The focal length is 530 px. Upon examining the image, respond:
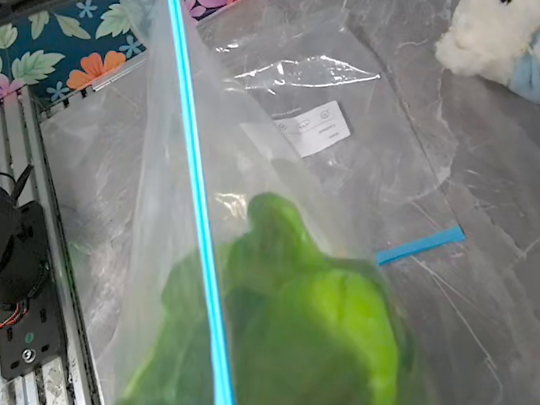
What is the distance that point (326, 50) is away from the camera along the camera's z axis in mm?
675

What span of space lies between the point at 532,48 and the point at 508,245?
0.539 ft

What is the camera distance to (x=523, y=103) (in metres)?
0.570

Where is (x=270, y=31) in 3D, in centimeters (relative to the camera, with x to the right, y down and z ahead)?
(-0.2, -22.0, 72.0)

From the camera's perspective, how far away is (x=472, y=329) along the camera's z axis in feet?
1.543

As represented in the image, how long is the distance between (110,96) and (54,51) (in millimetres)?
126

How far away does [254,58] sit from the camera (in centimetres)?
69.8

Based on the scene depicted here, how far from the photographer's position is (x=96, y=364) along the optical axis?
52.9 centimetres

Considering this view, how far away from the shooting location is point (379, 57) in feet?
2.131

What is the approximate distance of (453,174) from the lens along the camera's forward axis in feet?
1.799

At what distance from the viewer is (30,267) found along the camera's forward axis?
1.834ft

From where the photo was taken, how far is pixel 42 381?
1.742 ft

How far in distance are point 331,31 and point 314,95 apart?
4.09 inches

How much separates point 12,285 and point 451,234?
17.58 inches

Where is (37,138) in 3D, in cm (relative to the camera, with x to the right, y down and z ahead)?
(-32.7, -8.5, 71.0)

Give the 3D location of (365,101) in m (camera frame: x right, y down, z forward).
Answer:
(0.106, -0.110, 0.621)
